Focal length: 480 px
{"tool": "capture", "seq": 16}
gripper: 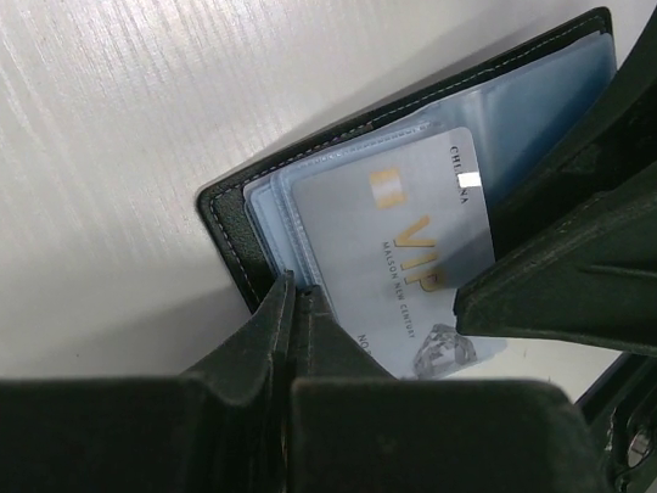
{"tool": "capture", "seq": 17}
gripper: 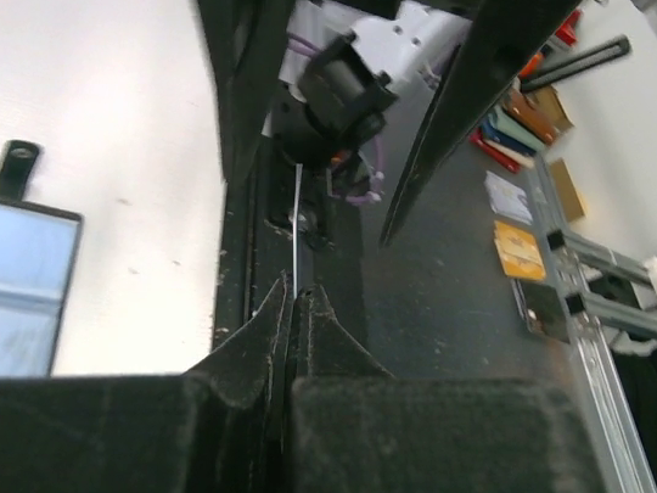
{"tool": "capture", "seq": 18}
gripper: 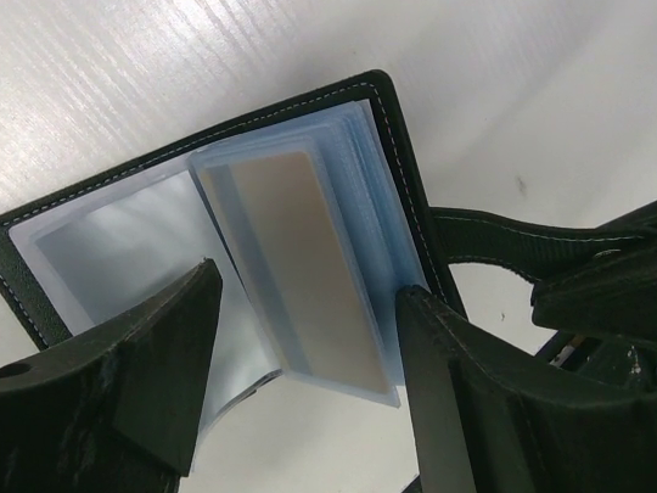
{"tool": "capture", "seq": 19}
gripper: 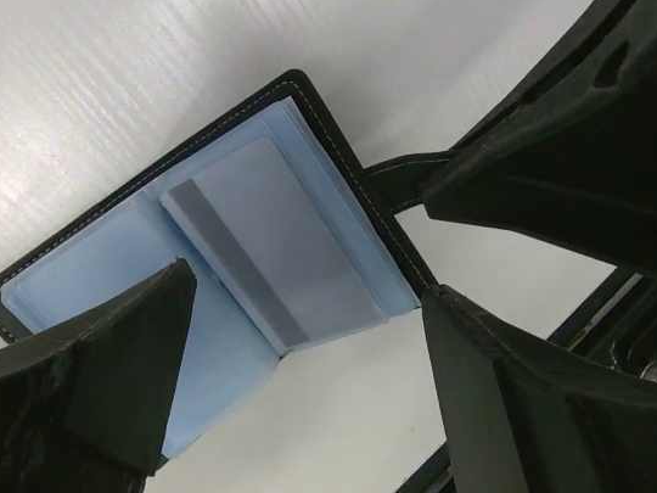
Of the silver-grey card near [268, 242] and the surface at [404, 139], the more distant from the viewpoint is the surface at [404, 139].
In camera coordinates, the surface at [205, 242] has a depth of 18.7cm.
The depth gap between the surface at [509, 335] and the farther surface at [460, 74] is 13.1cm.
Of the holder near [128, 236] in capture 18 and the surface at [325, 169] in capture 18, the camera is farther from the holder near [128, 236] in capture 18.
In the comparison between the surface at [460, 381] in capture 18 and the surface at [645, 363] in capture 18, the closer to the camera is the surface at [460, 381] in capture 18.
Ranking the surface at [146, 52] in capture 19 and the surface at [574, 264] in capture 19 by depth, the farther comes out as the surface at [574, 264] in capture 19.
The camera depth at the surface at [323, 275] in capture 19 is 18.3cm.
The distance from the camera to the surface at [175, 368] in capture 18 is 11.3cm.
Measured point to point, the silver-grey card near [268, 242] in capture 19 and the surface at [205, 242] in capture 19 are 2.6cm apart.
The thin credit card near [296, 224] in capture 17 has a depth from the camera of 48.1cm.
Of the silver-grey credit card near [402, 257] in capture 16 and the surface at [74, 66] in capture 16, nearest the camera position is the surface at [74, 66] in capture 16.
